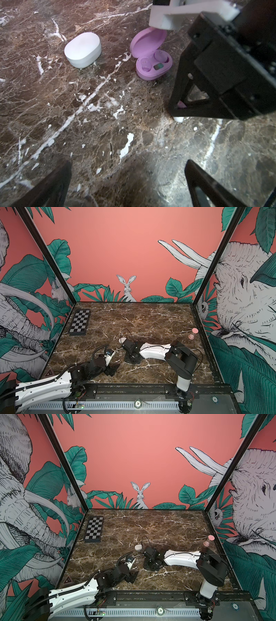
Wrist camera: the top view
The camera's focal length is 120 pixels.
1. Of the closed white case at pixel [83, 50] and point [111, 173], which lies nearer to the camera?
point [111, 173]
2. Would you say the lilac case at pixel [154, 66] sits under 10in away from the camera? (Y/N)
Y.
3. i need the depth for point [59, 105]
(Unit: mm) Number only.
158
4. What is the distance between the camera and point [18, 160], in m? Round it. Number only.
0.13
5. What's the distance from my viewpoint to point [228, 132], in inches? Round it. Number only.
7
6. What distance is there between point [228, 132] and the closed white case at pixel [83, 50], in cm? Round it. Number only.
23
